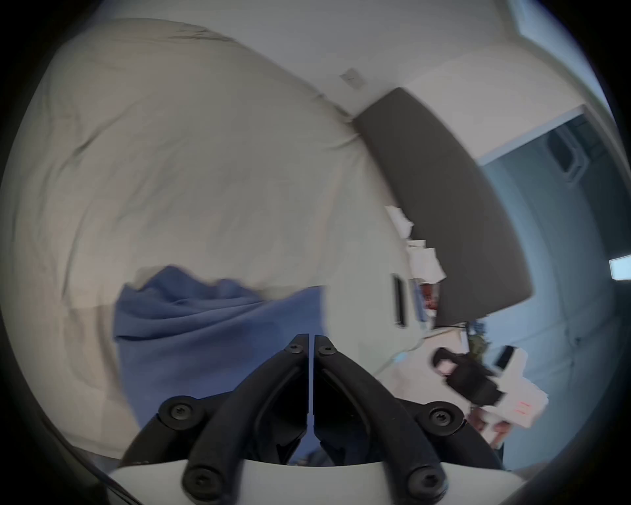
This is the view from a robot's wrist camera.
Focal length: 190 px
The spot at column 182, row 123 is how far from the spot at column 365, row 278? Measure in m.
0.459 m
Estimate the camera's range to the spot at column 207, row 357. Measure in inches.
5.5 in
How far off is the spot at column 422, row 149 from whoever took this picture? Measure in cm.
81.4 cm
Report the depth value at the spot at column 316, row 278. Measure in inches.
11.3 in
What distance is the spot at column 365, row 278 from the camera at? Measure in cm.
38.7 cm
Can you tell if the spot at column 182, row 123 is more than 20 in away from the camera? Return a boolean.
False
